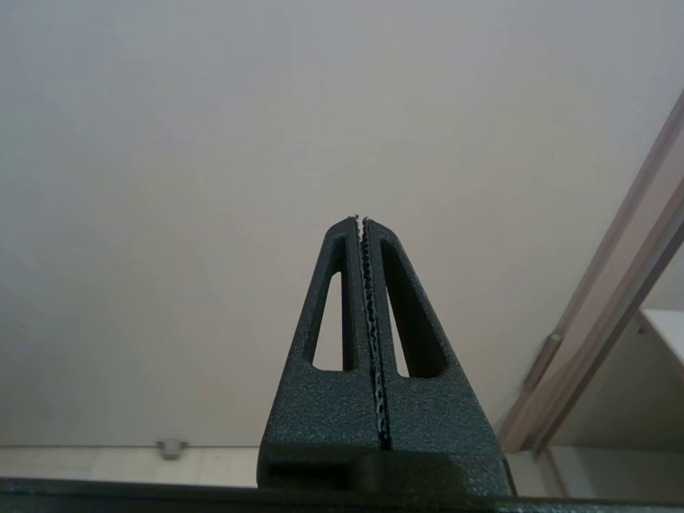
What is the Euclidean distance between the point at [191, 300] and the point at [197, 29] in centimeters? Leave out the unit.
33.6
Looking at this photo, what's the depth of the point at [527, 210] in centimeters? Leave out the unit.
54.6
How much distance separates the camera from the point at [370, 155] in centimeters? Leave out the unit.
49.8
Next, the distance between the point at [60, 417] and the point at [261, 55]. Answer in centimeters. Leave out the unit.
68.9
Out of the point at [60, 417] and the point at [191, 300], which one is the farther away?
point at [60, 417]
